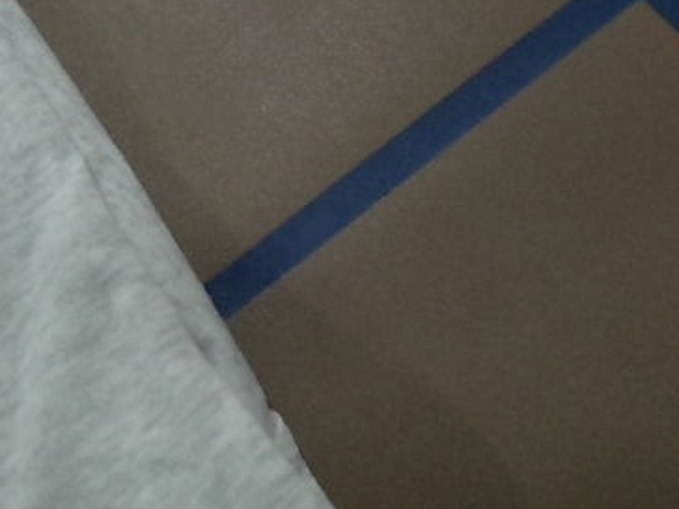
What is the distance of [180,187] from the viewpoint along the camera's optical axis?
20.5 cm

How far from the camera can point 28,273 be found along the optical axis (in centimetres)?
19.0

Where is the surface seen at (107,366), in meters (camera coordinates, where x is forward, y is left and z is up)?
(0.183, 0.050, -0.024)

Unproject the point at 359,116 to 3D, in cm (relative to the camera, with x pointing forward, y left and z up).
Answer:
(20.5, -0.5, 3.3)

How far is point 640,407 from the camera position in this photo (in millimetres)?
180

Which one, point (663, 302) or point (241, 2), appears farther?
point (241, 2)

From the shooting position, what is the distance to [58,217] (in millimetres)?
192

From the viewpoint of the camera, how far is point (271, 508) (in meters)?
0.174

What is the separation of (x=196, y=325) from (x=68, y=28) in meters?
0.090

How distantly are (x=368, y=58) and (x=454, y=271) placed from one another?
57mm

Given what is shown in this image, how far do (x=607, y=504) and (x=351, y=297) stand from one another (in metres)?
0.068

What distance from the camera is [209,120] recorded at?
0.209m

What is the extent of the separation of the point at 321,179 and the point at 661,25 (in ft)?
0.281

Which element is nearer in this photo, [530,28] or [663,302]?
[663,302]

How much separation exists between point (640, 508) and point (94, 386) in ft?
0.380

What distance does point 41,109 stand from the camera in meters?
0.201

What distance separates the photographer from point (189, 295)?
189 millimetres

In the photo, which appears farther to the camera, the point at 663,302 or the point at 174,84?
the point at 174,84

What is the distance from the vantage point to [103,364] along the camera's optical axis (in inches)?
7.22

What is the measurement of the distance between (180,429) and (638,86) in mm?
127

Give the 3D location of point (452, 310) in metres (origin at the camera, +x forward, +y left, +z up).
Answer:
(0.190, -0.025, -0.012)
